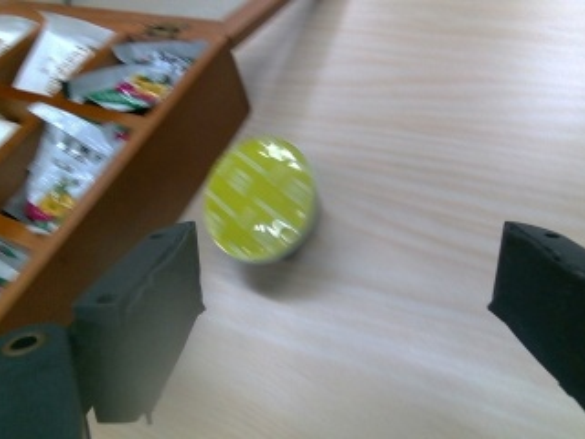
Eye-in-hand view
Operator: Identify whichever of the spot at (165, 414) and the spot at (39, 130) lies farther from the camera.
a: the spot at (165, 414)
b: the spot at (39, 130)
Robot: b
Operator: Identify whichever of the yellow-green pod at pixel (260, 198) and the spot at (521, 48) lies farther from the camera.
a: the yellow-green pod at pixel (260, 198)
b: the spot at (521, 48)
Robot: b
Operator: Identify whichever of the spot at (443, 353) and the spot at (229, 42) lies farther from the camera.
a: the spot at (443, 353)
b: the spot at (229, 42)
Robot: b
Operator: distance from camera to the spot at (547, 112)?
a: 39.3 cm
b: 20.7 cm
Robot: b
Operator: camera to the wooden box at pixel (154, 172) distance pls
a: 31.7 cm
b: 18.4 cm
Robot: b
